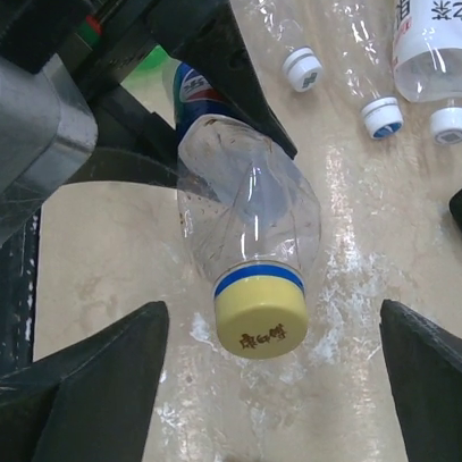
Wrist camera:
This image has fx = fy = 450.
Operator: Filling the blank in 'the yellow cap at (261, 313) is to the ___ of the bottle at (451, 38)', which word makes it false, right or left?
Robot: right
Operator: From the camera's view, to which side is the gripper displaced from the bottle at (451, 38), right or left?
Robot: left
